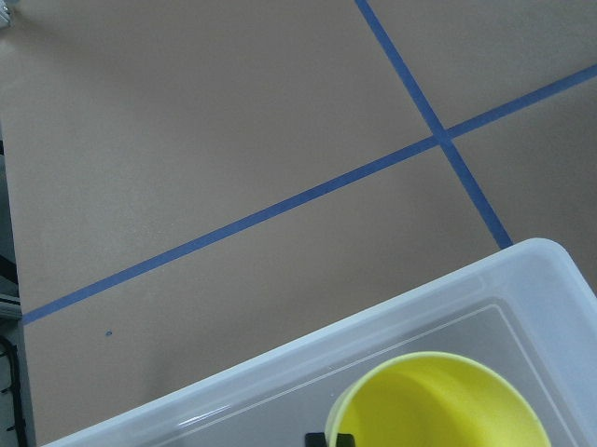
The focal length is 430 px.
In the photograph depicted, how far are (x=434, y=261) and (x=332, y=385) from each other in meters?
0.116

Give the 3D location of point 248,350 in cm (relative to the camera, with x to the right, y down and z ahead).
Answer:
(-3.7, 9.3, 32.2)

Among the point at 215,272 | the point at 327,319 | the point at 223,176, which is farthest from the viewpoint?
the point at 223,176

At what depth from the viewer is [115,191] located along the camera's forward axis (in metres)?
0.391

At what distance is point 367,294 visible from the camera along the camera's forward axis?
1.050ft

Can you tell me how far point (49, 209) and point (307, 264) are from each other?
0.247 meters

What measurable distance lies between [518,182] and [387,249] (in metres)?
0.111

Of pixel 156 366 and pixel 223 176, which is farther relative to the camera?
pixel 223 176

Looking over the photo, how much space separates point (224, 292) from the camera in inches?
13.40

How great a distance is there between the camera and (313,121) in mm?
379

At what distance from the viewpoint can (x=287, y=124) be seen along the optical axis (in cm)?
38.2

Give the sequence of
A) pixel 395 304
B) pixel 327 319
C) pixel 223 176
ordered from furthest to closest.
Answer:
pixel 223 176
pixel 327 319
pixel 395 304

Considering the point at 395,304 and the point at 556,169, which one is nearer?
the point at 395,304

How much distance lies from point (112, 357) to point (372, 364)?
0.658ft

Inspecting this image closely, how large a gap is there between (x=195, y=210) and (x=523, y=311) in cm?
26.3

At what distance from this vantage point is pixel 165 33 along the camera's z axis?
44.5cm

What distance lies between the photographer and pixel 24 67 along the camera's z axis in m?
0.466

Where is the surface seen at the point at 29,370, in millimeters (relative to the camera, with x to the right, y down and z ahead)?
(-217, 116, 348)

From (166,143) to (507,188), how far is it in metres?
0.292

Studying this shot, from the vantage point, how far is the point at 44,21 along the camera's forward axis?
1.591ft

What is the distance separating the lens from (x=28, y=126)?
43.6 centimetres

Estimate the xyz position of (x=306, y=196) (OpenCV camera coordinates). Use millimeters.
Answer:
(6, -24, 356)

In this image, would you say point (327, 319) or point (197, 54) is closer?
point (327, 319)
